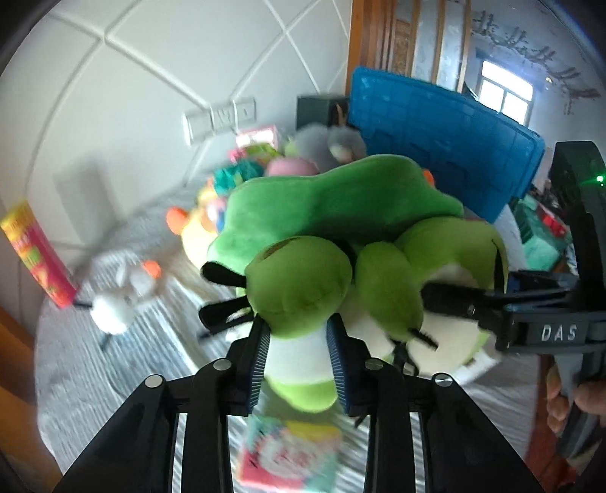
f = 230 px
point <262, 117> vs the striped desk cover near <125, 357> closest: the striped desk cover near <125, 357>
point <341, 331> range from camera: 0.10 m
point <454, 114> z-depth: 0.40 m
